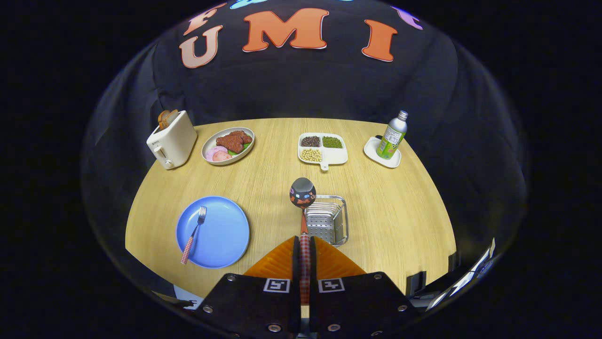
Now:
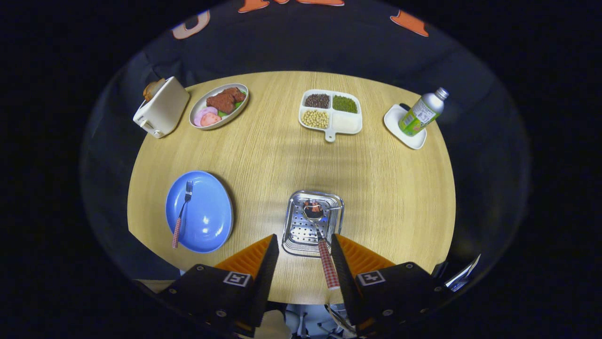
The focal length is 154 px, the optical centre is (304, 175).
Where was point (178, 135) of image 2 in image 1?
[188, 169]
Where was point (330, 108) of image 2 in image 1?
[321, 146]
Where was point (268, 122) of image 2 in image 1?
[273, 160]
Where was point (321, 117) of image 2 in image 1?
[315, 153]
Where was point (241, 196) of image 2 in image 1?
[255, 218]
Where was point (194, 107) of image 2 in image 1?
[205, 145]
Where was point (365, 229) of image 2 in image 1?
[367, 234]
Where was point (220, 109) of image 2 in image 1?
[230, 149]
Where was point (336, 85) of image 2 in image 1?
[323, 128]
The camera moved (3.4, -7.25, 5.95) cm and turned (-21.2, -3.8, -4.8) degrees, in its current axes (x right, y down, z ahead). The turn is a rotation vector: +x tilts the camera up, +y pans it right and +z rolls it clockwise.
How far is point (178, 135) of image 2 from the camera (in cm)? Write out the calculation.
Same point in image 1: (188, 169)
Lens distortion: too large to triangulate
Estimated depth ≈ 34.1 cm
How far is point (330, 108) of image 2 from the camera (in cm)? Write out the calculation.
Same point in image 1: (321, 146)
Lens distortion: too large to triangulate
Estimated depth ≈ 32.7 cm
